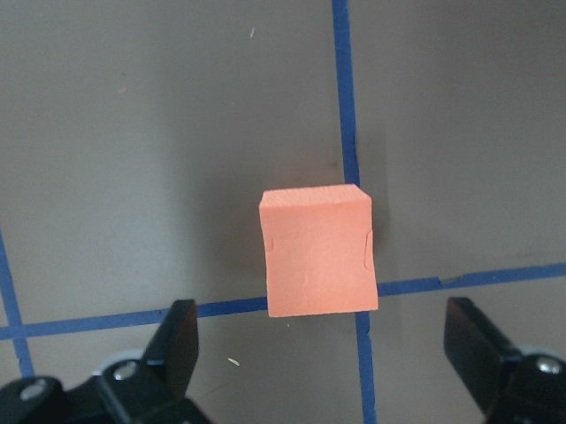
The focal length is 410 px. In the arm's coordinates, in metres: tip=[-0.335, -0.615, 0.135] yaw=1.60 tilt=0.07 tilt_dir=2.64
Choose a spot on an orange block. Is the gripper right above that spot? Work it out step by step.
Orange block: pixel (315, 227)
Spot straight below the gripper: (309, 262)
Offset right in the picture ≈ 0.004 m
Offset up in the picture ≈ 0.020 m
Picture right, in the arm's axes = (cos(yaw), sin(yaw)) = (cos(1.60), sin(1.60)) = (-0.029, 1.000)
Picture up, in the arm's axes = (-sin(yaw), cos(yaw)) = (-1.000, -0.029)
Move = offset right * picture right + offset up * picture up = 0.004 * (-0.029, 1.000) + 0.020 * (-1.000, -0.029) = (-0.020, 0.003) m
Target = tip + move = (-0.335, -0.615) + (-0.020, 0.003) = (-0.355, -0.612) m
Length of the move = sqrt((-0.020)^2 + 0.003^2) = 0.02022 m
Lined up (within 0.02 m)? 0.02022 >= 0.02, so no
